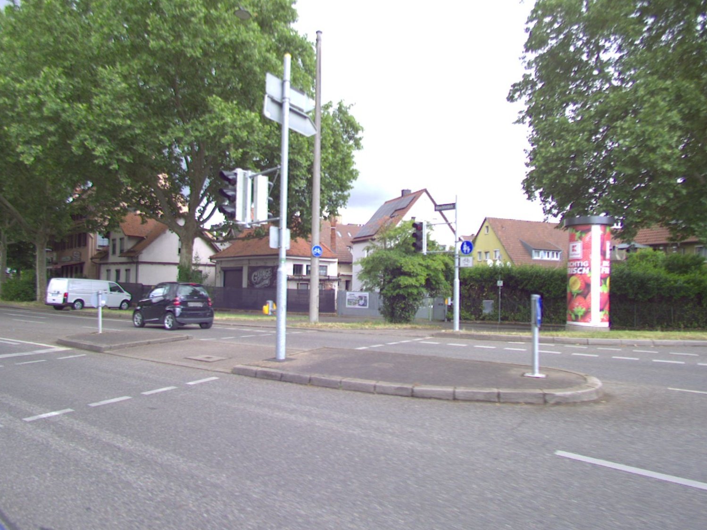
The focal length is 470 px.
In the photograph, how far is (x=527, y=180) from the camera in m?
27.1

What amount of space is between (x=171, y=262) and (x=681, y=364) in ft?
121

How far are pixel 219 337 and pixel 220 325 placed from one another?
5.99 feet

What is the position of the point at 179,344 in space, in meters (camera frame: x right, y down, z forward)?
(-3.98, 1.78, 10.64)

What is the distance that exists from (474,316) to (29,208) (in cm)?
3127

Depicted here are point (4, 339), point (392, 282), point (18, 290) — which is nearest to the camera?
point (4, 339)

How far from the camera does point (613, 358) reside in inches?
365

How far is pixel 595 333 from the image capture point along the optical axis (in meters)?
14.4

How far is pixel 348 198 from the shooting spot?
24121mm

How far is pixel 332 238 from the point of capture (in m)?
58.5

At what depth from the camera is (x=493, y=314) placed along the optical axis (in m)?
28.9

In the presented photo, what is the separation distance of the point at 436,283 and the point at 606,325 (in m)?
7.47

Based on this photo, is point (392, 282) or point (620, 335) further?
point (392, 282)

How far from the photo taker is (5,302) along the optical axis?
33996mm

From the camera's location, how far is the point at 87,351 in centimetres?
996

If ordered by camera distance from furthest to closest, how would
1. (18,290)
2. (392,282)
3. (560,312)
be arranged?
(18,290) > (560,312) > (392,282)

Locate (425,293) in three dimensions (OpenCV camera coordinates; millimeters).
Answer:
(3418, 1365, 22700)

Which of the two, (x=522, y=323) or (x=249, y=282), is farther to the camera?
(x=249, y=282)

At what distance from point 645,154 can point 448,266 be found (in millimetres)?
9329

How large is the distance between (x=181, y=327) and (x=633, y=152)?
15.1 m

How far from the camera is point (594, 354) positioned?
9978 millimetres

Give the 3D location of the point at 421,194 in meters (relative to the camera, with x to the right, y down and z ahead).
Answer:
(6.79, -6.90, 47.29)

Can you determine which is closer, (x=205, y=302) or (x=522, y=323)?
(x=205, y=302)
